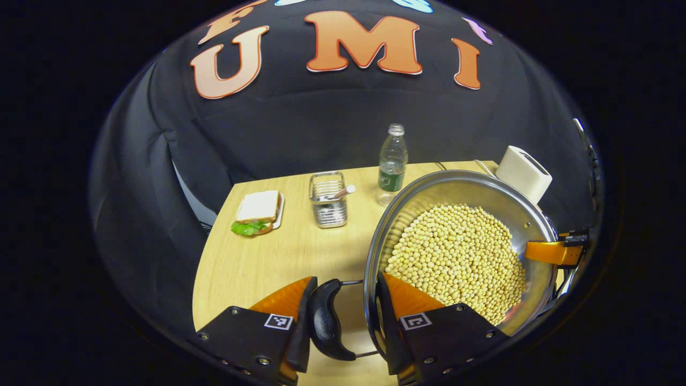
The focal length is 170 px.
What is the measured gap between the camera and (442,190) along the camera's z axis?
0.665ft

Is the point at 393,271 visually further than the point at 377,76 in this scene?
No

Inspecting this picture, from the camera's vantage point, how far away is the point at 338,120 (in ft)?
1.44

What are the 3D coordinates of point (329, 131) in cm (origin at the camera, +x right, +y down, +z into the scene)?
(-3.7, -21.2, 46.1)

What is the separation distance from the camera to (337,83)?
0.35 metres

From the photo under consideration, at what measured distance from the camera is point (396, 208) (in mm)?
164

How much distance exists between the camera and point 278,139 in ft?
1.52

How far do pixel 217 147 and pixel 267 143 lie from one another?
7.83 inches

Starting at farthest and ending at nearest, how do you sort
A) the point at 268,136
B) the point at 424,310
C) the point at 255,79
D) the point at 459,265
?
the point at 268,136 → the point at 255,79 → the point at 459,265 → the point at 424,310

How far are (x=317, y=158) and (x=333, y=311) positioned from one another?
1.652ft

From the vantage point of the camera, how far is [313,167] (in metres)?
0.56

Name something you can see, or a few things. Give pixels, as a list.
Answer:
- sandwich plate [258, 213]
- bottle [392, 163]
- wooden table [257, 257]
- wire rack [327, 199]

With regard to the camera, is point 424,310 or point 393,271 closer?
point 424,310

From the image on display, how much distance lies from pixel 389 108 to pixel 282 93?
0.987 feet

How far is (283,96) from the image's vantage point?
0.37 meters

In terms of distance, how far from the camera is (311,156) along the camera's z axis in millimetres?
527

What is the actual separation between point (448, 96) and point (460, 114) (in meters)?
0.09

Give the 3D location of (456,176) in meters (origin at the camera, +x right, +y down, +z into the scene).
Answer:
(0.153, -0.030, 0.191)
